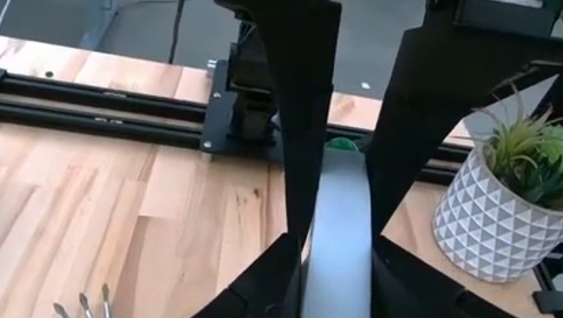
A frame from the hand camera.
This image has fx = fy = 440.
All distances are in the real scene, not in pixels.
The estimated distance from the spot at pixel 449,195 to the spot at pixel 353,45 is 93.9 inches.
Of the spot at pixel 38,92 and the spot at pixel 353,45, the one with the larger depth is the spot at pixel 353,45.
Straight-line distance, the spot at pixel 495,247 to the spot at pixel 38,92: 22.8 inches.
